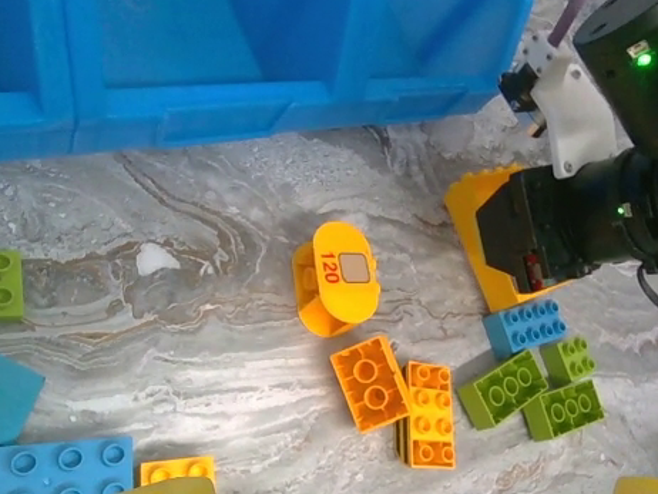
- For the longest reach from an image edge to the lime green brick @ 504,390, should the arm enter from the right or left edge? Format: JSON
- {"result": "left"}
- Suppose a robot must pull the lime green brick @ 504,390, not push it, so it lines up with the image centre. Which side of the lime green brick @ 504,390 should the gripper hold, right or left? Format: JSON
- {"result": "left"}
